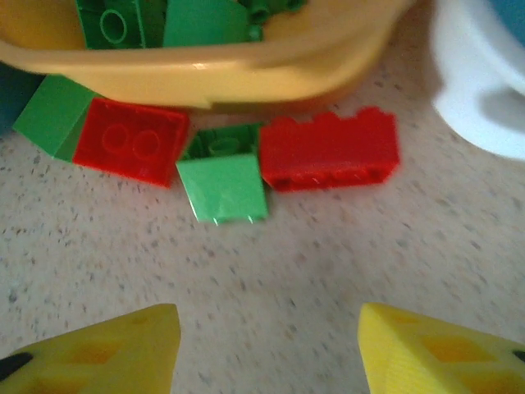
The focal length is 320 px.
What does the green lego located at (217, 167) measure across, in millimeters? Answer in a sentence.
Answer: The span of the green lego located at (217, 167) from edge to edge is 31 millimeters.
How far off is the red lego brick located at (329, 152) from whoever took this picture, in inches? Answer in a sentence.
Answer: The red lego brick located at (329, 152) has a depth from the camera of 4.4 inches.
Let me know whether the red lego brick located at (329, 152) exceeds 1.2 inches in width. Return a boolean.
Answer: True
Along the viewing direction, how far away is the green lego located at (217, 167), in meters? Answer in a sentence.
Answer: In this image, the depth of the green lego located at (217, 167) is roughly 0.122 meters.
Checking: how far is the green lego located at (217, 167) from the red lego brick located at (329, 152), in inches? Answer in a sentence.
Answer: The green lego located at (217, 167) and the red lego brick located at (329, 152) sit about 1.6 inches from each other.
